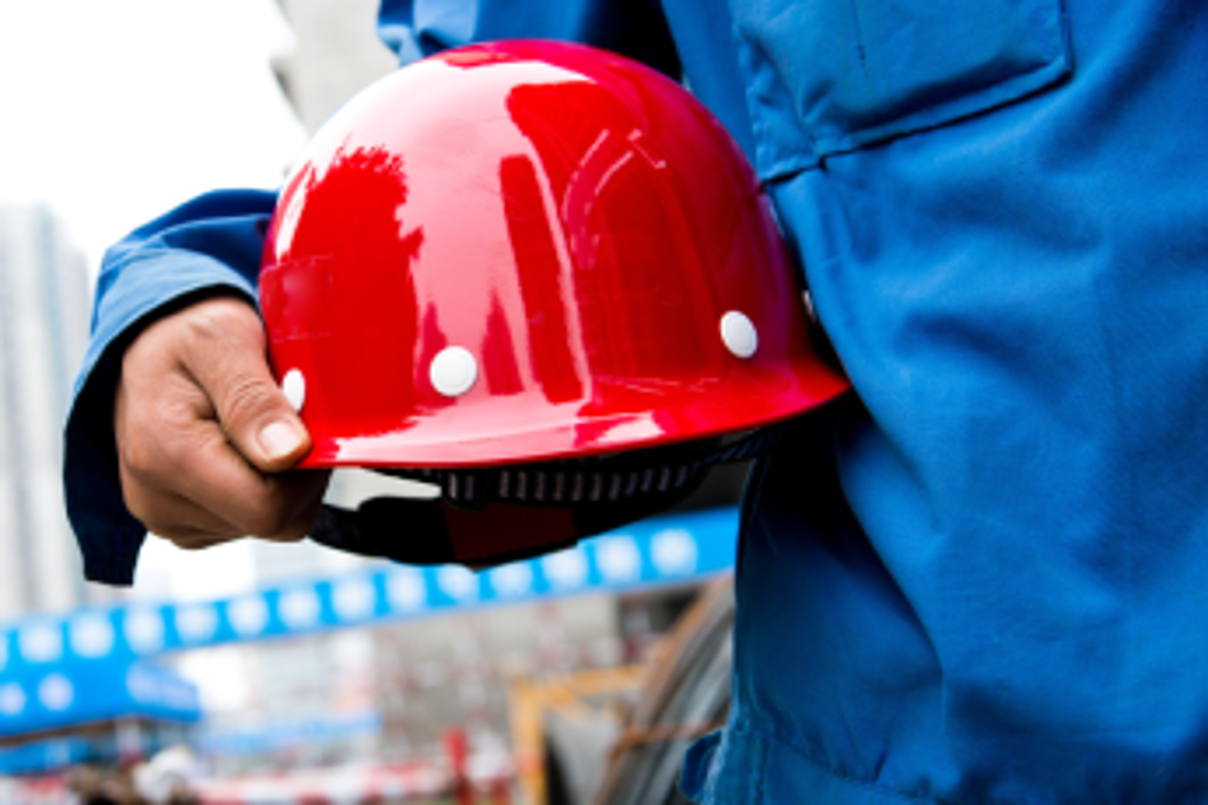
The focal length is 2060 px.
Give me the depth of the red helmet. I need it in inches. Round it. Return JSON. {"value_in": 37}
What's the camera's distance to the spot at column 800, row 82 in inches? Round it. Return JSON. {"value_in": 37}
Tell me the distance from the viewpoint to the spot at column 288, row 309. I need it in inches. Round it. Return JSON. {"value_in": 38}
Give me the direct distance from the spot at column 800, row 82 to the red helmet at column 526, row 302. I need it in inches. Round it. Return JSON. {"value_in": 6}
